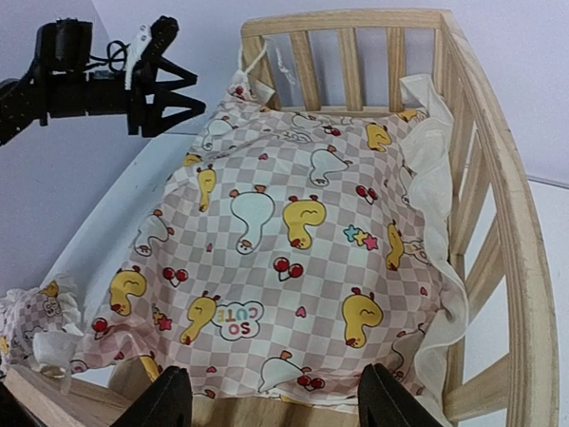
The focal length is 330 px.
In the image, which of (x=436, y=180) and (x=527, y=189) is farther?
(x=436, y=180)

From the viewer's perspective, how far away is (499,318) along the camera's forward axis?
0.38 metres

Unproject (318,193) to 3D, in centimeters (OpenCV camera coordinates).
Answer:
(3.1, -1.8, 29.1)

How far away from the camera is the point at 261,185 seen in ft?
0.98

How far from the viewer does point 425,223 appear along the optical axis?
30.8 cm

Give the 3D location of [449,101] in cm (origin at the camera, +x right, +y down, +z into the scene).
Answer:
(21.1, -14.3, 36.4)

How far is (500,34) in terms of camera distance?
0.38m

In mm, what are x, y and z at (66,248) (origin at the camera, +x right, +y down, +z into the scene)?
(-509, 82, 646)

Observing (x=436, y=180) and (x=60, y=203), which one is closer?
(x=436, y=180)

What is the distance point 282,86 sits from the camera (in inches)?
21.19

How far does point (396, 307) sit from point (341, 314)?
0.169 feet

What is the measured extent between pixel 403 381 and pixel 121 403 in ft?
0.87

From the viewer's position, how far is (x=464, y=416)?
172 millimetres

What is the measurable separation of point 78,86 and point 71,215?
1.544 feet

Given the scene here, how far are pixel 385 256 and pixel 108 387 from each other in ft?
1.15

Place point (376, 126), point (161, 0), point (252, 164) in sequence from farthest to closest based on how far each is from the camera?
point (161, 0) → point (376, 126) → point (252, 164)

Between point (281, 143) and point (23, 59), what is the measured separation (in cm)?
60.8

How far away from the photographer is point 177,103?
37.9 centimetres

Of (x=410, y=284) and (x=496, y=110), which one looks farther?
(x=410, y=284)

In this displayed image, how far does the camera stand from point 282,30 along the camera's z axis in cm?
43.5

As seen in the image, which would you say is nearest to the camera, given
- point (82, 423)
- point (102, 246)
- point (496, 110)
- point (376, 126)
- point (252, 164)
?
point (82, 423)

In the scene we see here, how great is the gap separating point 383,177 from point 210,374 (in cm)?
25.2

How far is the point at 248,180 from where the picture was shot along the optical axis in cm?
30.2
